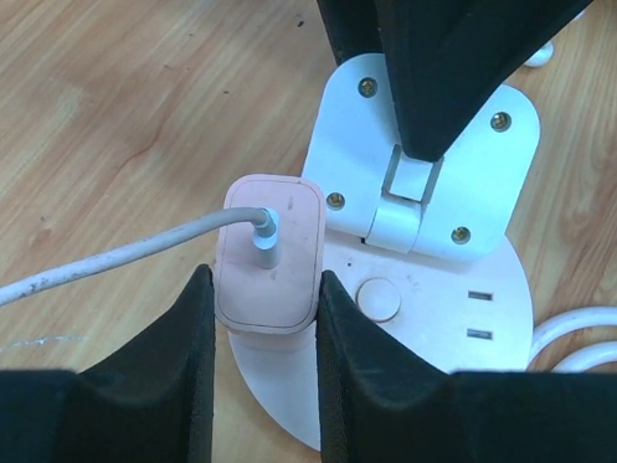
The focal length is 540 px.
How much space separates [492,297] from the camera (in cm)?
18.0

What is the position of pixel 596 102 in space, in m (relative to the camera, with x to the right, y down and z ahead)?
(0.130, -0.059, 0.248)

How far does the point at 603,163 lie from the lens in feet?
0.774

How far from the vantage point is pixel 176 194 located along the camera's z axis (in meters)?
0.223

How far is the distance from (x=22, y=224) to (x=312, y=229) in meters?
0.141

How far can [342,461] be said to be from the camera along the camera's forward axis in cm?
8.1

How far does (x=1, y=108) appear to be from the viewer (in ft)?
0.773

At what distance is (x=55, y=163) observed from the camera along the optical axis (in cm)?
22.6

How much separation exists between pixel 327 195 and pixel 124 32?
155 mm

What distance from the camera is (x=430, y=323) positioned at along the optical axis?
177 mm

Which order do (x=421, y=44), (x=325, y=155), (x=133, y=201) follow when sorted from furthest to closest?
(x=133, y=201)
(x=325, y=155)
(x=421, y=44)

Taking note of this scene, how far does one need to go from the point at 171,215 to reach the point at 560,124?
0.573ft

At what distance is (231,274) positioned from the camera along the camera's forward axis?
5.33 inches

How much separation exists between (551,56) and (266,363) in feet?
0.644

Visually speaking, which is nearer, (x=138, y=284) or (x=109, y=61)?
(x=138, y=284)

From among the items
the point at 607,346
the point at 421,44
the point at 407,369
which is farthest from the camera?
the point at 607,346

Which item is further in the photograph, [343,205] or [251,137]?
[251,137]

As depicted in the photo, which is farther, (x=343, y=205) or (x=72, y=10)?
(x=72, y=10)

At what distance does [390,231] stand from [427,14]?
0.070m

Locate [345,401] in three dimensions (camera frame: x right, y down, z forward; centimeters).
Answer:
(0.5, 2.4, 7.7)

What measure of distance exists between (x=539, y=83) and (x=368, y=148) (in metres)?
0.132

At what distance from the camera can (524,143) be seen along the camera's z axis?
159 millimetres

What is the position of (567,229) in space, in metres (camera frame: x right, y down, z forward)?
(0.105, -0.001, 0.224)
